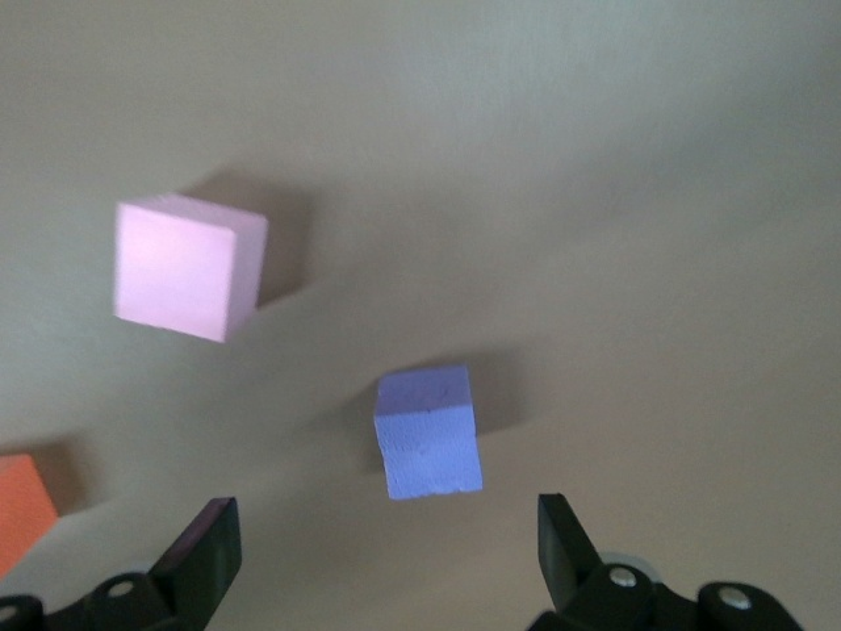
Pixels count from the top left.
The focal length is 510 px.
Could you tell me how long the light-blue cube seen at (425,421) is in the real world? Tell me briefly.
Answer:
It comes to about 8.0 centimeters.
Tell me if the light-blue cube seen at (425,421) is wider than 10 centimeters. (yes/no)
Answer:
no
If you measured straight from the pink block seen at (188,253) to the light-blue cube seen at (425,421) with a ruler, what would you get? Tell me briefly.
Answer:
It comes to 16.0 centimeters.
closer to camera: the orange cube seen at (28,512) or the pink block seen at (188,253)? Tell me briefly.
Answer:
The nearer one is the pink block.
